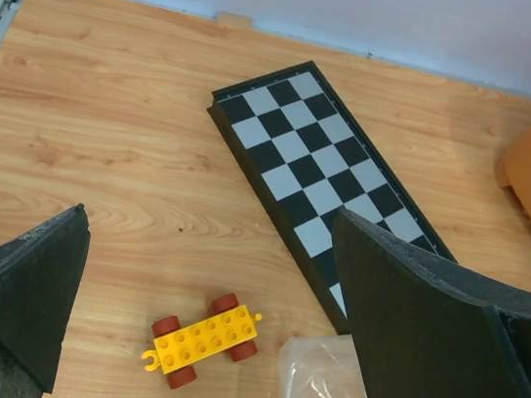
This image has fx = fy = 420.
the chessboard near (317, 171) depth value = 0.495 m
lateral move to align with the chessboard near (317, 171) = Right 0.122 m
